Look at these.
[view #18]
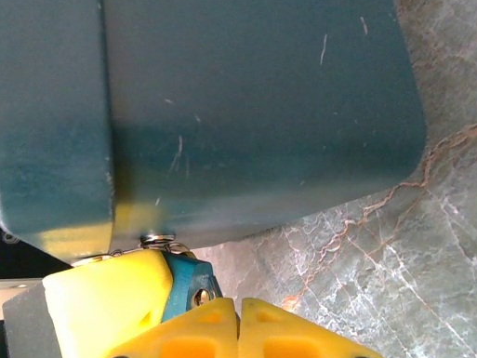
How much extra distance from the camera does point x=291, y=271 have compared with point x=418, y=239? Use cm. 5.6 centimetres
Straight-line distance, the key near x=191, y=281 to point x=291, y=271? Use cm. 6.3 centimetres
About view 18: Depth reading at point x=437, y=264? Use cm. 9.9 centimetres
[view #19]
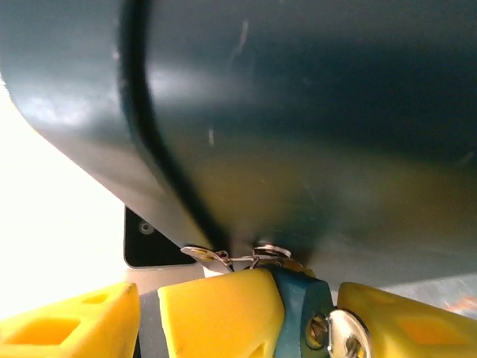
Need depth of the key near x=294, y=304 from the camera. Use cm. 8.3 centimetres
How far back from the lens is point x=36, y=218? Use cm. 68.6 centimetres
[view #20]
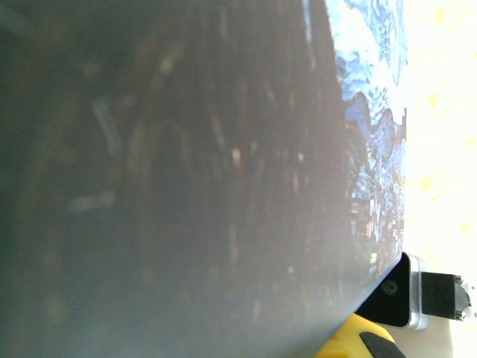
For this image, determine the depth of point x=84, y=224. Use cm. 3.1 centimetres
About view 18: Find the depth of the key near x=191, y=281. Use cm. 11.0 centimetres
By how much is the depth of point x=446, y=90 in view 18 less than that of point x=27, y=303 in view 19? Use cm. 54.5 centimetres
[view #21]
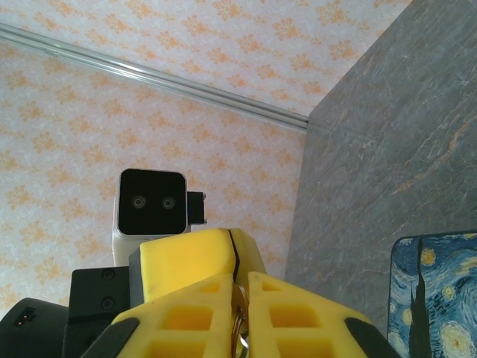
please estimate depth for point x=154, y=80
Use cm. 80.6 centimetres
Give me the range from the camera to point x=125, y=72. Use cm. 79.9 centimetres
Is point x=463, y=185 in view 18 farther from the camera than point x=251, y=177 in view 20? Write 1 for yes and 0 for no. 1
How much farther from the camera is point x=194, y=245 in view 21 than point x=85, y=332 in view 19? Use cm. 3.7 centimetres
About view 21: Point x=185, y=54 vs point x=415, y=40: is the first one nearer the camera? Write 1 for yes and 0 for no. 0
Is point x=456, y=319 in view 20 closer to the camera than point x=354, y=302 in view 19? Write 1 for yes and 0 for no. 0
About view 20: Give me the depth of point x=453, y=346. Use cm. 17.2 centimetres
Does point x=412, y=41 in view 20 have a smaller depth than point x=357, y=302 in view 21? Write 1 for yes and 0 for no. 0
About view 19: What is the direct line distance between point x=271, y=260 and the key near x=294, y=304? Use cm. 1.7 centimetres
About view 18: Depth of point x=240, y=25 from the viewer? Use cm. 7.2 centimetres
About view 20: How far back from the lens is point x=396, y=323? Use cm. 18.3 centimetres
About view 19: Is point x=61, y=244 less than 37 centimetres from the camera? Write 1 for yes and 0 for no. 0
